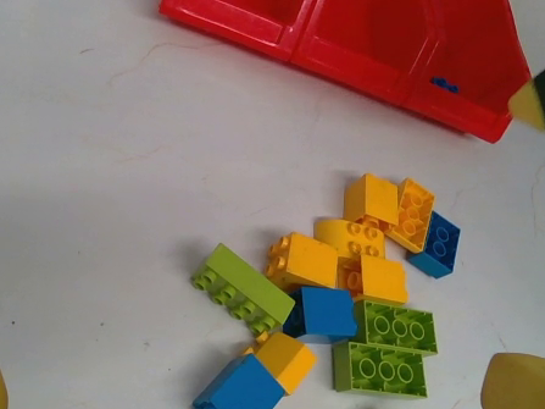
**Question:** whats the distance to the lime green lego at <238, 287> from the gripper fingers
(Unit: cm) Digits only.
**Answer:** 21.1

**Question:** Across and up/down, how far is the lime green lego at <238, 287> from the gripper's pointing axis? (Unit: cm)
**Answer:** left by 0.1, down by 10.8

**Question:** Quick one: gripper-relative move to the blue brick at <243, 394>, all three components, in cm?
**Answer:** right by 0.2, down by 14.7, forward by 13.1

